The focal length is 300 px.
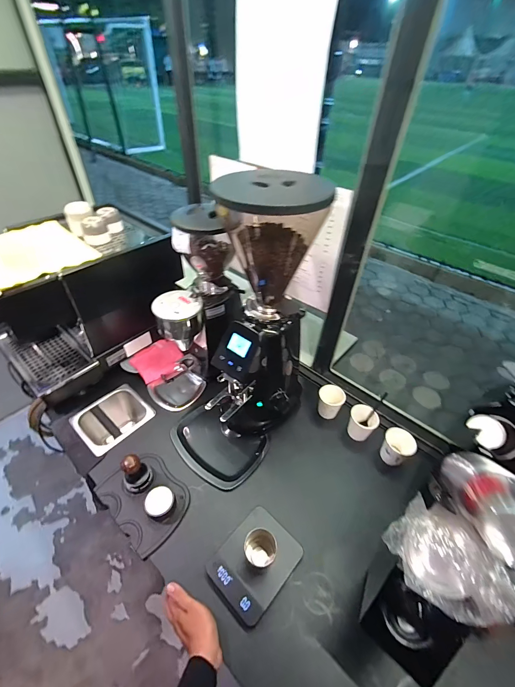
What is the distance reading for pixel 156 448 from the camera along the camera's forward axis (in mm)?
769

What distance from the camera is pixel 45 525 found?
1.454 metres

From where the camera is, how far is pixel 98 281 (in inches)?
33.12

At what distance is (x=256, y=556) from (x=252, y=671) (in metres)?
0.153

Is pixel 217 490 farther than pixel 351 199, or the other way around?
pixel 217 490

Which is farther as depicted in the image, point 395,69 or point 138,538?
point 138,538

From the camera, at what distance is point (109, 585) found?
1.291m

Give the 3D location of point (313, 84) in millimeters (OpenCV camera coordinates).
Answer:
(100, -460, 532)

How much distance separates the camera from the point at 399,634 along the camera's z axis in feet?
1.497

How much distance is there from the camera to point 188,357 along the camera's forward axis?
3.099ft

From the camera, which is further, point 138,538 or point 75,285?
point 75,285

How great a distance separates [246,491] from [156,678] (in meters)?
1.024

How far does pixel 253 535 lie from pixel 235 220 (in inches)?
22.14

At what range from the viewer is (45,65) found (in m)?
1.225

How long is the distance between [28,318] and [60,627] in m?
1.248

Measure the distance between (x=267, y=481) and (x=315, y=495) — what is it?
12.0cm

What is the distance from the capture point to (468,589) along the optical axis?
37.8 centimetres

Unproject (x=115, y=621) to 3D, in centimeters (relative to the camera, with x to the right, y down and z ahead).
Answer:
(-57.7, 112.5, 121.3)

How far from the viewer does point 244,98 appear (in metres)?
0.634

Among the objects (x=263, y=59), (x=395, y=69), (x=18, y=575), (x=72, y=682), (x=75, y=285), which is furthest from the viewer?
(x=18, y=575)

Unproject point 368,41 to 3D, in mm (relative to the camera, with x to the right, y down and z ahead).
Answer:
(174, -475, 471)

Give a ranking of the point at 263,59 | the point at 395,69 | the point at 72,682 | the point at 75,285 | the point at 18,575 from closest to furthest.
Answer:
1. the point at 395,69
2. the point at 263,59
3. the point at 75,285
4. the point at 72,682
5. the point at 18,575

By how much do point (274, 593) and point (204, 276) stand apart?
0.697m
